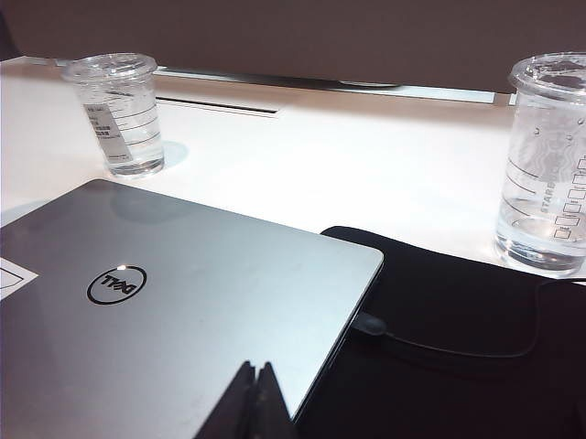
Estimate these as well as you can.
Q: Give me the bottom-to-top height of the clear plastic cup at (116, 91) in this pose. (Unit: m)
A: About 0.123 metres
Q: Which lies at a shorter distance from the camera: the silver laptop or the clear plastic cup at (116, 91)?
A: The silver laptop
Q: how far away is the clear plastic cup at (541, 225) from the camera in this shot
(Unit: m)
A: About 0.296 metres
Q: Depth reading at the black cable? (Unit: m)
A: About 0.262 metres
